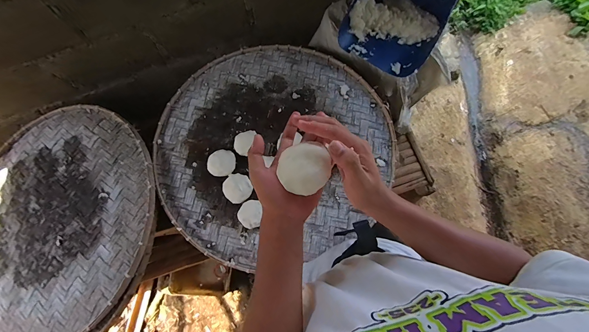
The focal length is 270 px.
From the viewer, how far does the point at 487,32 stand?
1815 mm

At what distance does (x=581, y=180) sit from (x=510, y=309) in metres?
1.833

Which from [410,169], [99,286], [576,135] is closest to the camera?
[99,286]

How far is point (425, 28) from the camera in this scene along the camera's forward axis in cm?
94.6

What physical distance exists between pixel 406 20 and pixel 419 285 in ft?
3.156

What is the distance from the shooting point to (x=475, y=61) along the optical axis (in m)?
1.818

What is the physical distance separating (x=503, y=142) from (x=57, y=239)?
82.06 inches

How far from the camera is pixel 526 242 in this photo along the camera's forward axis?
4.739ft

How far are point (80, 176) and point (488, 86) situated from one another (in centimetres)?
215.0

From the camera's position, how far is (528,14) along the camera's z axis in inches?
71.49

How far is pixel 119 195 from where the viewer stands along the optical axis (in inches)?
30.97

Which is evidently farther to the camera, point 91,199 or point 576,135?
point 576,135

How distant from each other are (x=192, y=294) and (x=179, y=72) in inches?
37.90

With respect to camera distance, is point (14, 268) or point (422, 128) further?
point (422, 128)

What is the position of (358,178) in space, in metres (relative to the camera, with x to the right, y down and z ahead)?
(0.073, 0.014, 0.317)

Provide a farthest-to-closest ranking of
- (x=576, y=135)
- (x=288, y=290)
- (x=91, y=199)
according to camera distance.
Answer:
(x=576, y=135) → (x=91, y=199) → (x=288, y=290)

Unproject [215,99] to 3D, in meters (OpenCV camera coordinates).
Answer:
(-0.256, -0.215, 0.894)

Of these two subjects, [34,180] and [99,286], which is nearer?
[99,286]

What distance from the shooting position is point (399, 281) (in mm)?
310

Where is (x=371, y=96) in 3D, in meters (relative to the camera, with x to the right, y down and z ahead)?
(0.250, -0.226, 0.891)

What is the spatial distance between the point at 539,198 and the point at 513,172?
17.2 cm

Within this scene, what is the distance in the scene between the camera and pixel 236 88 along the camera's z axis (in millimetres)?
907

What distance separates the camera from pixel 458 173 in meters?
1.524
